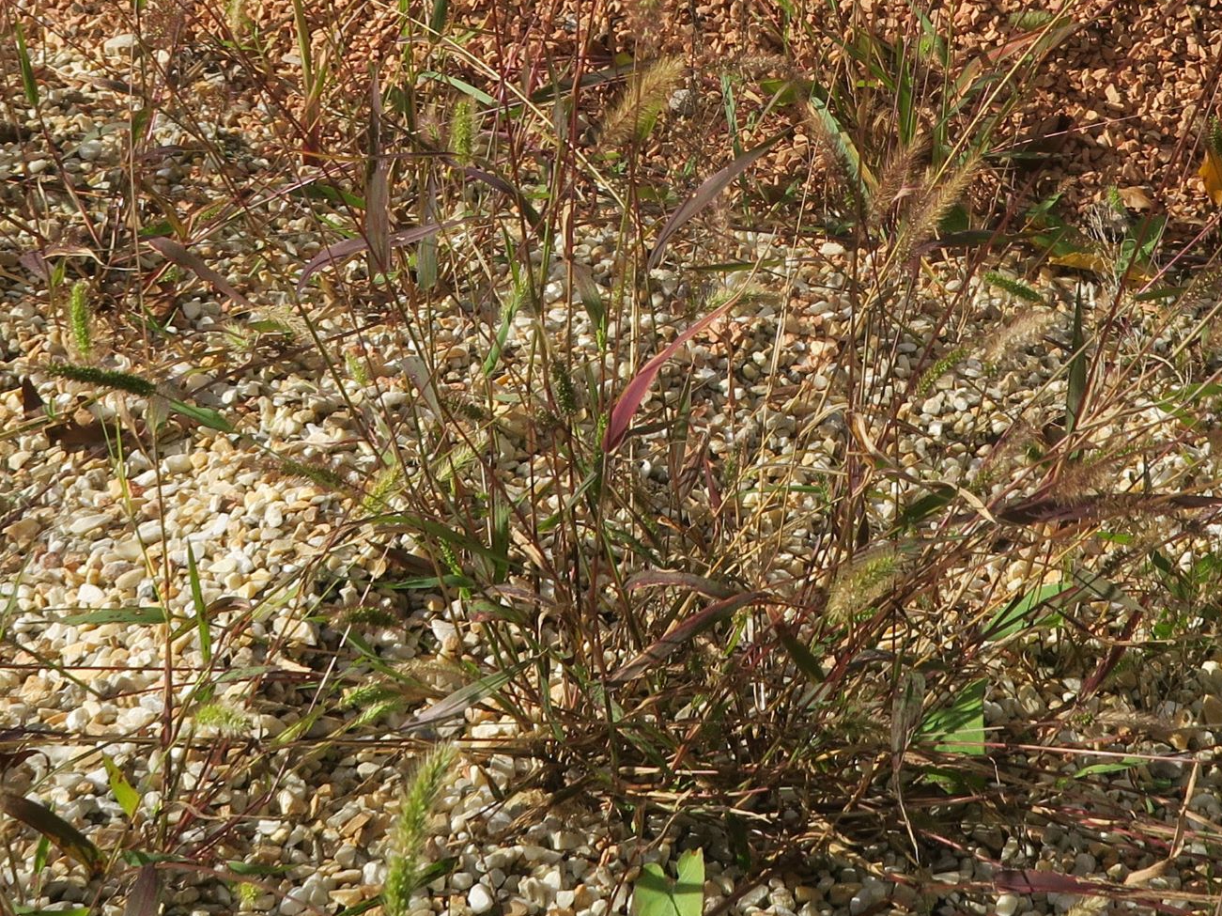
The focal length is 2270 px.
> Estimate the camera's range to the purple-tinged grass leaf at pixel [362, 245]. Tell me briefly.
Depth: 104.8 centimeters.
